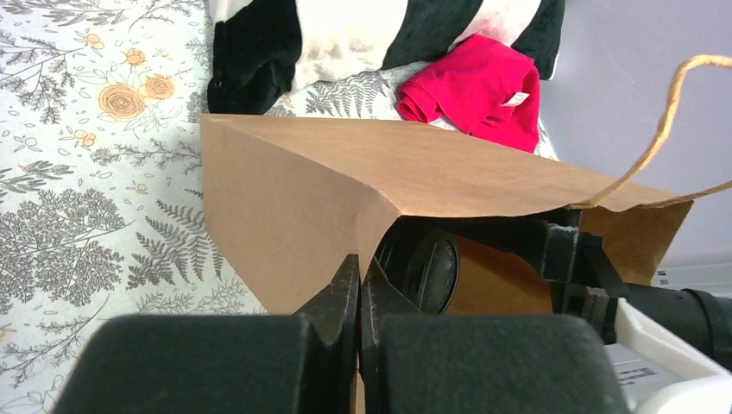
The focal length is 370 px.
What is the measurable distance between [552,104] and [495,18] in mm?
327

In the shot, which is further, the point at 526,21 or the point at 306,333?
the point at 526,21

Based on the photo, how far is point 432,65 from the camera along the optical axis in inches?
22.98

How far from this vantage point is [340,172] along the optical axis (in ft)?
0.474

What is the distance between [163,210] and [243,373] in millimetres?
396

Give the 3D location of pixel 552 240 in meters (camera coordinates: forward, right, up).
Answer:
(0.143, 0.071, -0.011)

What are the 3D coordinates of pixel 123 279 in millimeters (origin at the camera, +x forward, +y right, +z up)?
(343, -228, -64)

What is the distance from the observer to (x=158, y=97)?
397mm

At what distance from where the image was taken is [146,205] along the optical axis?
36.7cm

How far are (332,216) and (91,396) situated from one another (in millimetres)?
123

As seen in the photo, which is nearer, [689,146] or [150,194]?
[150,194]

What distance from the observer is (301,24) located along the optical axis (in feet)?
1.237

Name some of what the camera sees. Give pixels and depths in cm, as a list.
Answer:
- lid (433, 272): 26.0 cm

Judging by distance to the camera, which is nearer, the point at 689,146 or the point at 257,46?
the point at 257,46

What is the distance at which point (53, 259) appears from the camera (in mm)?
321

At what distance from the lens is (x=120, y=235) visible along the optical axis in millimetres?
350

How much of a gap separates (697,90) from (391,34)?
1.816 feet

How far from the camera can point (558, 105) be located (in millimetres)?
811
